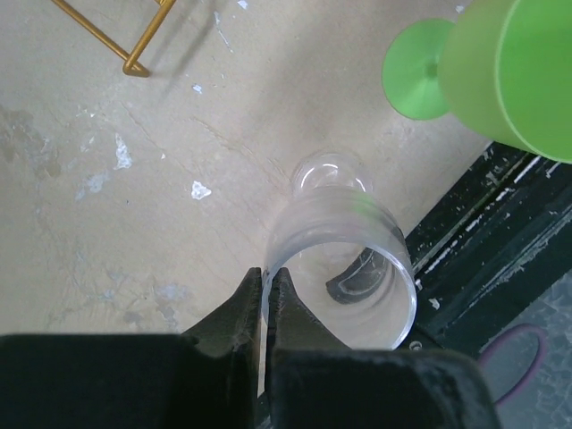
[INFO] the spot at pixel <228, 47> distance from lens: 11 inches.
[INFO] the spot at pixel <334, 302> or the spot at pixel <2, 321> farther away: The spot at pixel <2, 321>.
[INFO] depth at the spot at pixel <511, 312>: 14 inches.
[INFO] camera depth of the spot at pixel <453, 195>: 12 inches.
